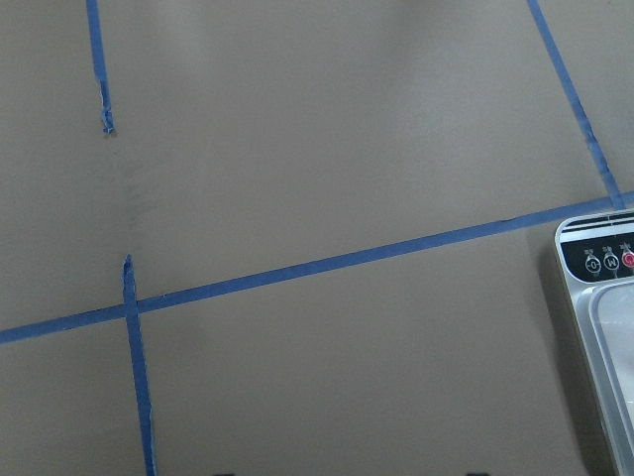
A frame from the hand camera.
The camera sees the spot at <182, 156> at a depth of 38.4 cm.
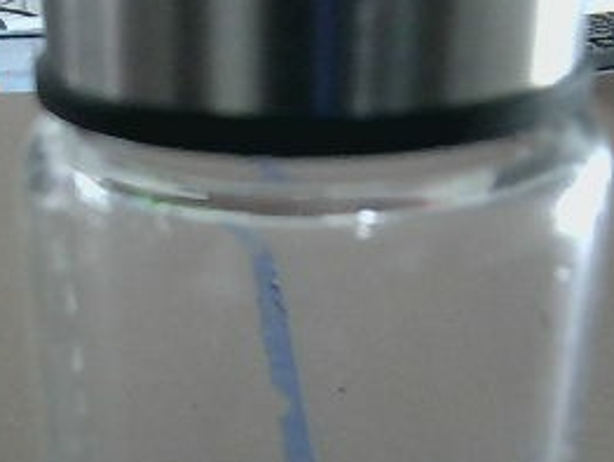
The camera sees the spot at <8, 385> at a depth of 33.3 cm.
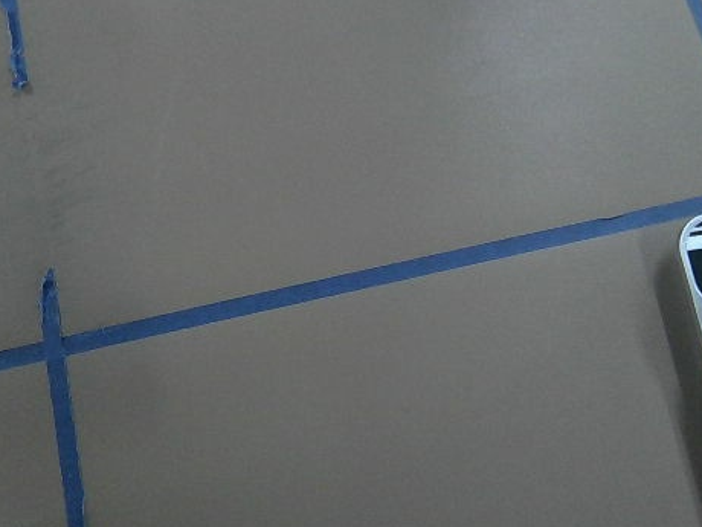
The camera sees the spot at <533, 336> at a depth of 37.5 cm.
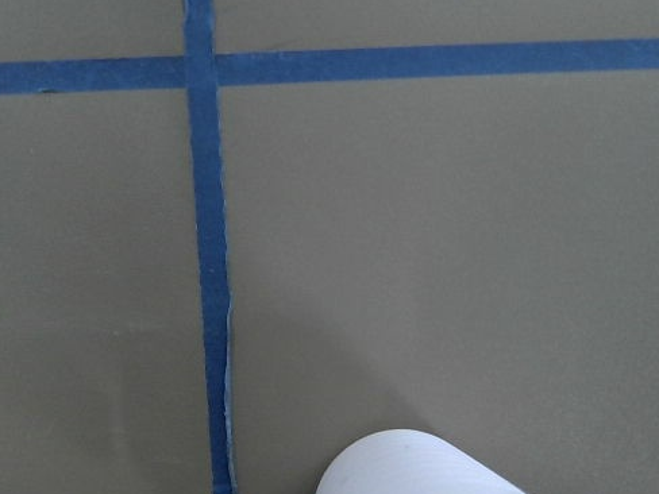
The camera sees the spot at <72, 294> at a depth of 20.1 cm.
